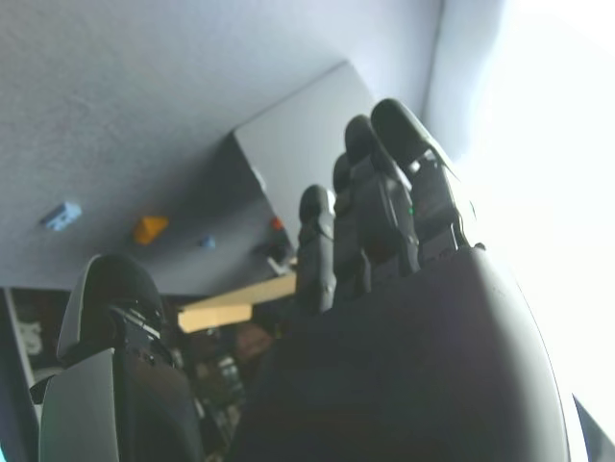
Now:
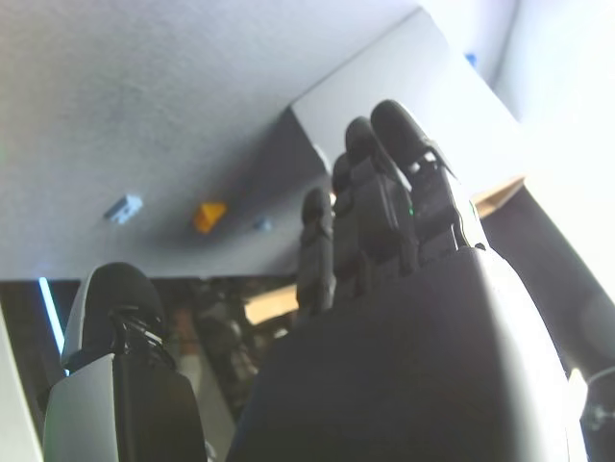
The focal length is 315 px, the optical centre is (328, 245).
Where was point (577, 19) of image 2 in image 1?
[474, 82]
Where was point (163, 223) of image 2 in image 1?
[101, 234]
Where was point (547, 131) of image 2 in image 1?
[461, 172]
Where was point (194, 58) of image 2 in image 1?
[140, 83]
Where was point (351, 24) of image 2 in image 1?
[285, 69]
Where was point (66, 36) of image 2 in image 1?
[21, 54]
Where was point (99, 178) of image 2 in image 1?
[38, 183]
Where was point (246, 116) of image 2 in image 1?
[189, 138]
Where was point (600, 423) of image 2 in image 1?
hidden
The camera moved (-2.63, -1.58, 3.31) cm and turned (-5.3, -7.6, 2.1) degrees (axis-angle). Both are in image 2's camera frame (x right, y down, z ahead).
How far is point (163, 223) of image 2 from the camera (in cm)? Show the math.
Same point in image 1: (101, 234)
Lens distortion: small
With the camera's turn undone = (101, 234) rotated by (5.3, 7.6, -2.1) degrees = (157, 214)
Parallax in y = 214 - 223 = -9 px, too small to triangulate
Depth ≈ 38.2 cm
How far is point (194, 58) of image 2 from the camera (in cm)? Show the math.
Same point in image 1: (140, 83)
Lens distortion: small
With the camera's turn undone = (140, 83) rotated by (5.3, 7.6, -2.1) degrees = (179, 63)
Parallax in x = 179 - 194 = -15 px
Pixels from centre = 179 - 328 = -149 px
Depth = (focal length · move right - pixels from centre · move ahead) / parallax = (315 · (-2.63) - (-149) · 3.31) / (-15) = (-828.45 - (-493.19)) / (-15) = -335.26 / (-15) = 22.4 cm
